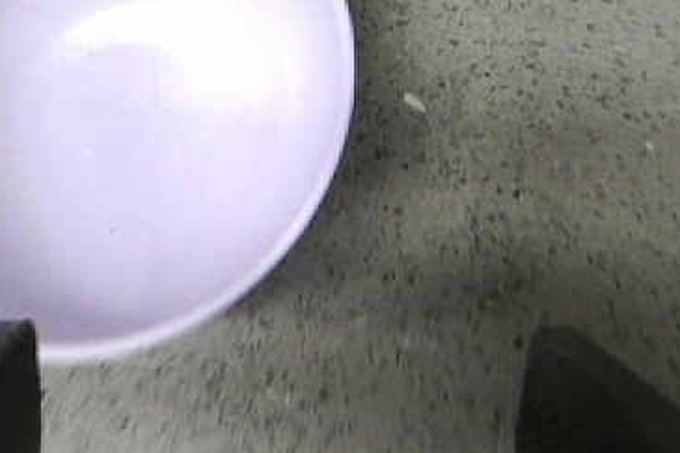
Prompt: Could you estimate how far the bowl is from the fingertips of the gripper? Reply in plain English.
Response: roughly 17.7 cm

